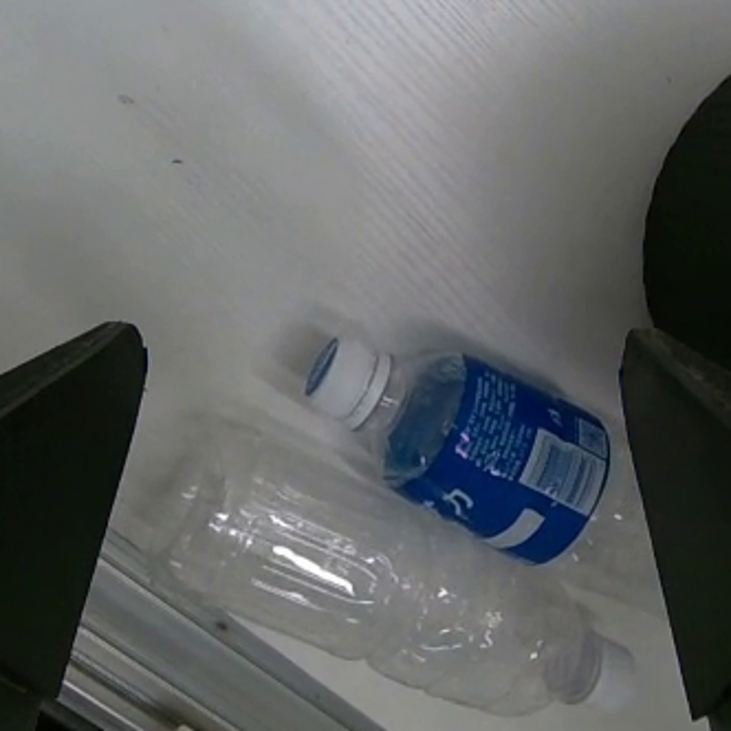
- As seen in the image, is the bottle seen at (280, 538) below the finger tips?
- Yes.
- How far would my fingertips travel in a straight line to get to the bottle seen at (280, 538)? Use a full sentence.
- Measured at the fingertips, my distance to the bottle seen at (280, 538) is 7.6 inches.
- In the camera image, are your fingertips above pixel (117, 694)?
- Yes.
